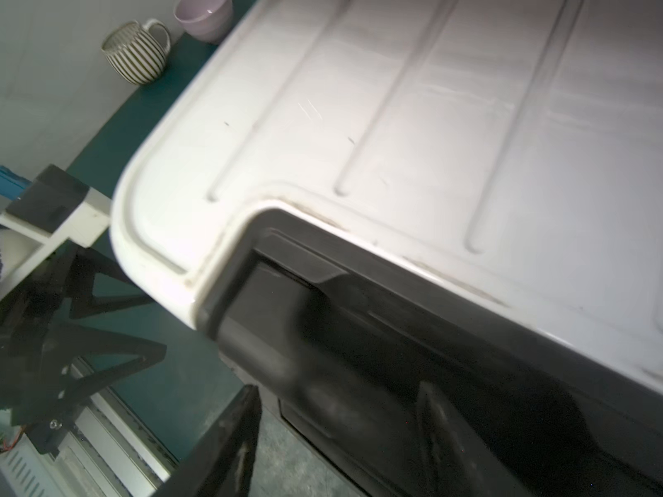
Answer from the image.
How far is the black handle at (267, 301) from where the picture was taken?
11.4 centimeters
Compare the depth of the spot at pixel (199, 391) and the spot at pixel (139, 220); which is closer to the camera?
The spot at pixel (139, 220)
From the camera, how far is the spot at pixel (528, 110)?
11.8 centimeters
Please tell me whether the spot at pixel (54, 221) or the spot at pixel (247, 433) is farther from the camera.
The spot at pixel (54, 221)
